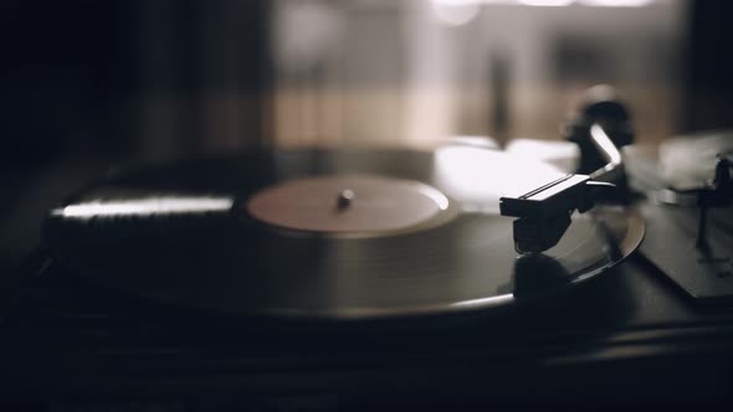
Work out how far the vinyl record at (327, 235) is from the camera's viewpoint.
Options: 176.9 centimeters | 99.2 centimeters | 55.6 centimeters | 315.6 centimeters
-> 55.6 centimeters
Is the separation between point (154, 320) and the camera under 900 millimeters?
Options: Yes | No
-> Yes
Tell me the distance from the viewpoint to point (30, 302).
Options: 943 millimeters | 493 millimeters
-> 493 millimeters
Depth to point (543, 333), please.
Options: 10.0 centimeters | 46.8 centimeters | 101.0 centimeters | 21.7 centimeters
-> 46.8 centimeters
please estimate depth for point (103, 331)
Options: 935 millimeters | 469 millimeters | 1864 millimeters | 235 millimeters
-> 469 millimeters
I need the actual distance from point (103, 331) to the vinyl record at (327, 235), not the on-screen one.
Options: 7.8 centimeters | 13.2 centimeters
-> 13.2 centimeters
